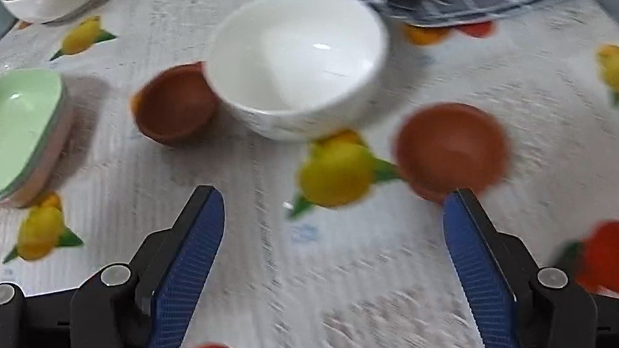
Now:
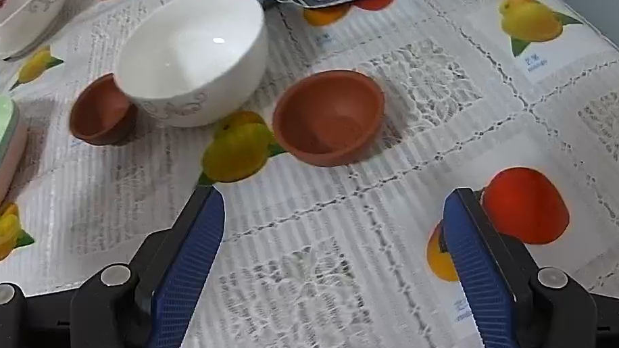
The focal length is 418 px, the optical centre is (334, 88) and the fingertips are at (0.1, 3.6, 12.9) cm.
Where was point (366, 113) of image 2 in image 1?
[484, 152]
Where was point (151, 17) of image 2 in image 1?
[243, 11]
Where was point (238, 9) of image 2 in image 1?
[349, 18]
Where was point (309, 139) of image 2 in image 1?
[425, 172]
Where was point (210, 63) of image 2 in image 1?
[312, 72]
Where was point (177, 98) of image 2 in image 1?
[292, 115]
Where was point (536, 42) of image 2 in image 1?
out of view
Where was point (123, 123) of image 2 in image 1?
[204, 126]
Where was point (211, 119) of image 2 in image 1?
[312, 136]
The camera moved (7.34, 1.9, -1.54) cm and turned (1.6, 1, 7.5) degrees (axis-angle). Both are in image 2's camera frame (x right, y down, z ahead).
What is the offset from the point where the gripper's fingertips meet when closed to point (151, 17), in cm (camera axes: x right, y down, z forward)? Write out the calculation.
In image 1: (243, 11)
Lens distortion: too large to triangulate
Depth by eye ≈ 32.3 cm
Right of the camera ≈ -15.3 cm
Down from the camera ≈ -5.9 cm
Offset = (right, down, depth) − fingertips = (-15.3, -5.9, 32.3) − (0.1, 3.6, 12.9) = (-15.4, -9.5, 19.4) cm
Between the fingers? no
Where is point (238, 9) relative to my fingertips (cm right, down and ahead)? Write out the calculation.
In image 1: (349, 18)
Lens distortion: small
Without the rotation = (349, 18) rotated by (-1.6, -1, -7.5) degrees = (333, 29)
Shift in x = 333 − 238 = 95 px
Pixels from centre = 333 − 334 = -1 px
Depth = (focal length × move right − pixels from centre × move ahead) / shift = (418 × 7.34 − (-1) × (-1.54)) / 95 = (3068.12 − 1.54) / 95 = 3066.58 / 95 = 32.3 cm
Right of the camera ≈ -7.6 cm
Down from the camera ≈ -6.3 cm
Offset = (right, down, depth) − fingertips = (-7.6, -6.3, 32.3) − (0.1, 3.6, 12.9) = (-7.7, -9.9, 19.4) cm
Between the fingers? no
